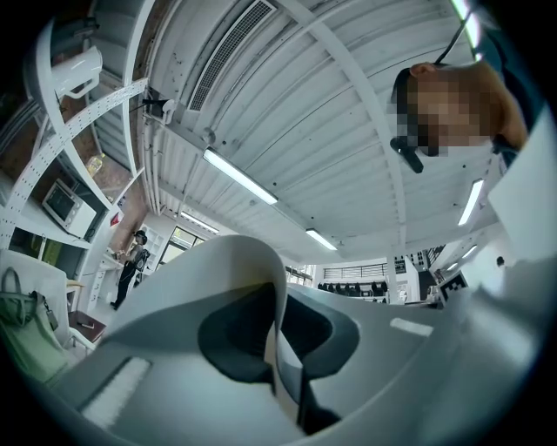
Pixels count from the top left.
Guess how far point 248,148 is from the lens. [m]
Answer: 1.688 m.
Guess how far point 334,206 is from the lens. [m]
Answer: 2.331 m.
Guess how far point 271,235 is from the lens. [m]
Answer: 4.027 m.
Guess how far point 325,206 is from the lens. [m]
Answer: 2.389 m.
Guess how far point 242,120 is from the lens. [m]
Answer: 1.354 m.
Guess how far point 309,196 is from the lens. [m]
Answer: 2.263 m.
